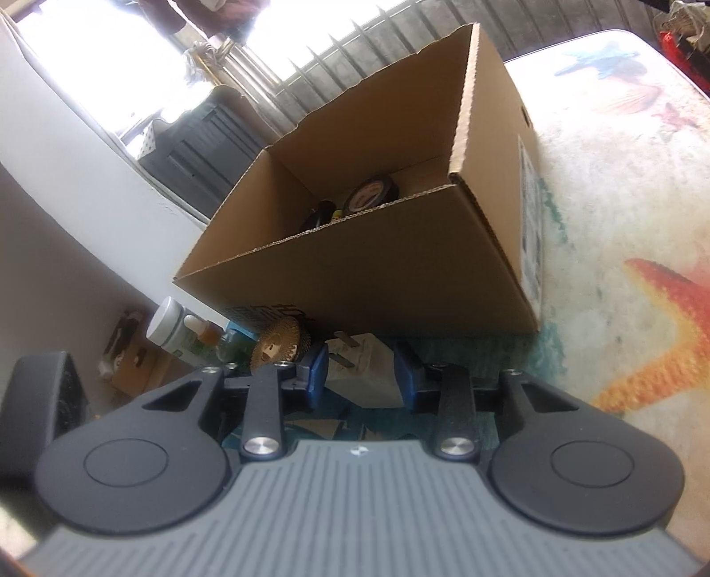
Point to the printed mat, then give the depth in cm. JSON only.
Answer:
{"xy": [621, 186], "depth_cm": 17.7}

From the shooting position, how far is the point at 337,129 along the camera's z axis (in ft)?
1.223

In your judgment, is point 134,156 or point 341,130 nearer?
point 341,130

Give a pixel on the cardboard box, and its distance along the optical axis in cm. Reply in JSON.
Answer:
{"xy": [399, 283], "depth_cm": 16.8}

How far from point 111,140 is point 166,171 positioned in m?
0.260

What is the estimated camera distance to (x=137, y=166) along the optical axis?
37.00 inches

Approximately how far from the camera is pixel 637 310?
13.2 centimetres

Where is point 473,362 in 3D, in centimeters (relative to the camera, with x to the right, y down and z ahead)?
(7.0, 5.4, 18.9)

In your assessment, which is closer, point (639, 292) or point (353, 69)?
point (639, 292)

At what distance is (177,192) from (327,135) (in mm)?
956

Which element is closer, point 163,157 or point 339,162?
point 339,162

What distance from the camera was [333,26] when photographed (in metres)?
1.450

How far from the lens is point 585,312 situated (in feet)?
0.510

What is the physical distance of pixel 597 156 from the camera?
0.204 m

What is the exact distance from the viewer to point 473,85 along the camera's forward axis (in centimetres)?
13.6

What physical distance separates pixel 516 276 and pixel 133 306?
1361 mm

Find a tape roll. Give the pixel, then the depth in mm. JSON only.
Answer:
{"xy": [371, 192], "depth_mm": 376}

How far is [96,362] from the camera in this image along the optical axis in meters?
1.162

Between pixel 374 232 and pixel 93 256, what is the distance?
102.4cm

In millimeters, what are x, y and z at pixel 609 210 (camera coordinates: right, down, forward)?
(172, -44, 176)

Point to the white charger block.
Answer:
(355, 355)
